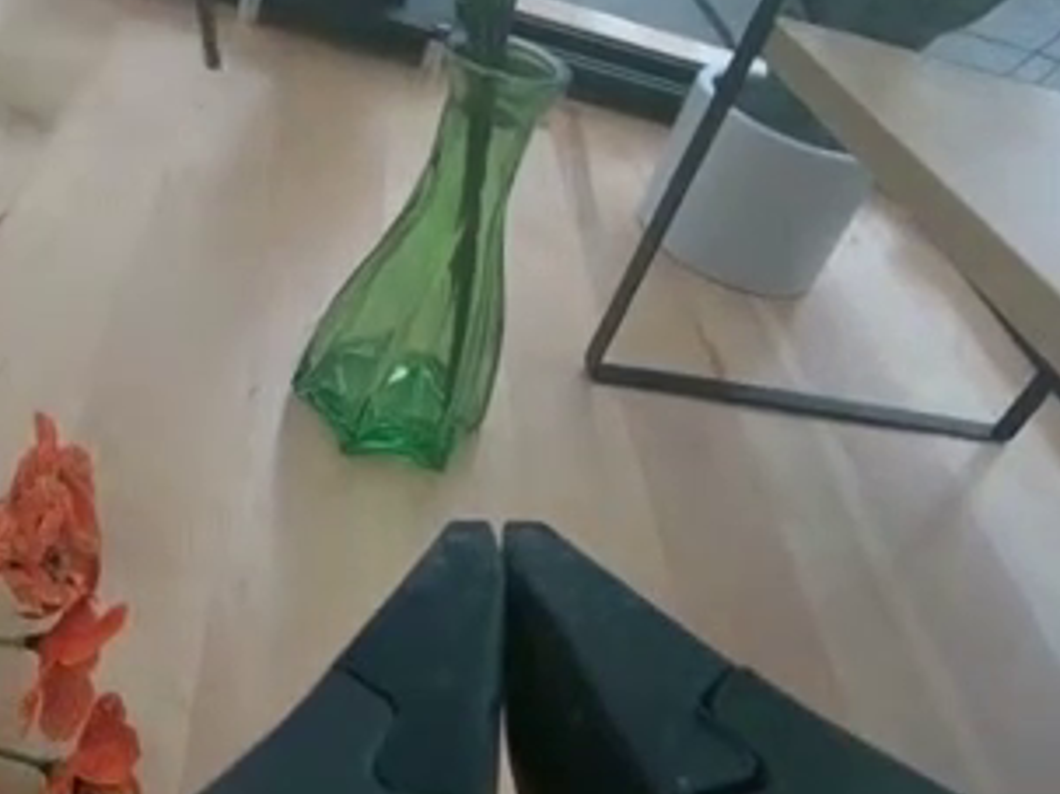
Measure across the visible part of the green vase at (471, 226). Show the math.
True size ~ 13.4 cm
Opposite edges: (359, 453), (555, 57)
Size in pixels = sqrt((555 - 359)**2 + (453 - 57)**2) = 442 px
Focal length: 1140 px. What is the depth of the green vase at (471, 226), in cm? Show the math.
Distance = focal length * true size / size in pixels = 1140 * 13.4 / 442 = 34.6 cm
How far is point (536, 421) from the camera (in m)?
0.406
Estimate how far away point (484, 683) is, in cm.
7.3
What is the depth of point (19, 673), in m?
0.230
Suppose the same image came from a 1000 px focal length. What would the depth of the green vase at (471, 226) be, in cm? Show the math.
Distance = focal length * true size / size in pixels = 1000 * 13.4 / 442 = 30.3 cm
